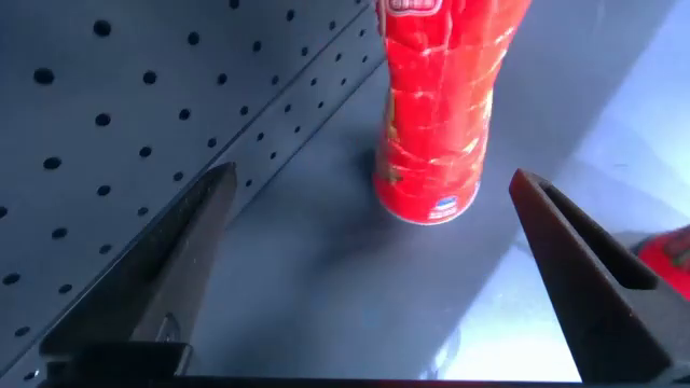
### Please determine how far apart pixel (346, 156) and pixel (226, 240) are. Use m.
~0.097 metres.

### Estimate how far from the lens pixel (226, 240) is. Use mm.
~227 millimetres.

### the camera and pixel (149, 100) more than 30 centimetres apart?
No.

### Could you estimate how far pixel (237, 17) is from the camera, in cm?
~15.2 centimetres.

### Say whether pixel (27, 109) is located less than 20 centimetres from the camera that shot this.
Yes.

